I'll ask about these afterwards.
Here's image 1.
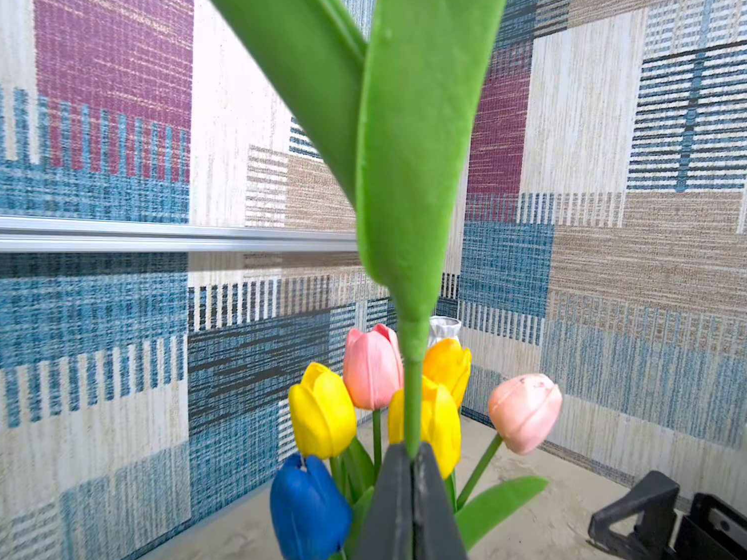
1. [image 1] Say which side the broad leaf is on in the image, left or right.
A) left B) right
B
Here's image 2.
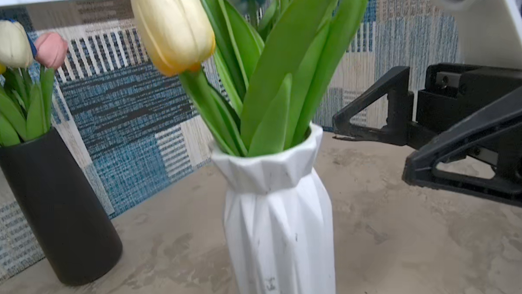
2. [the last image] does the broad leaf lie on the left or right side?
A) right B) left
A
